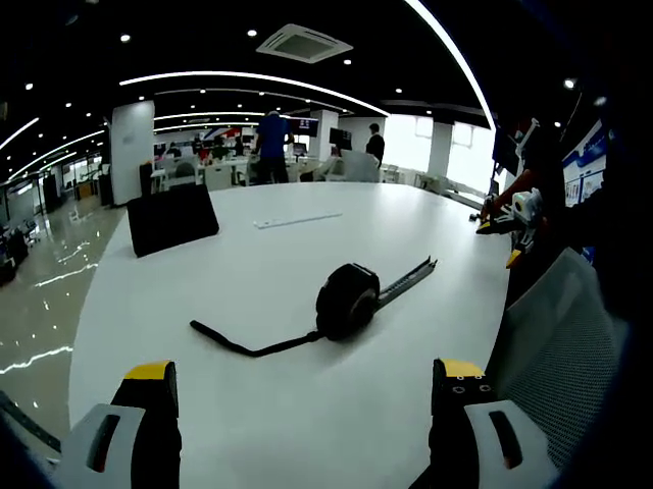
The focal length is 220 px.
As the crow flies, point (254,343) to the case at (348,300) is 12.8 centimetres.
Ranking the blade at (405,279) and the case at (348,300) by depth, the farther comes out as the blade.
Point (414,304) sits 34.3 centimetres from the camera.
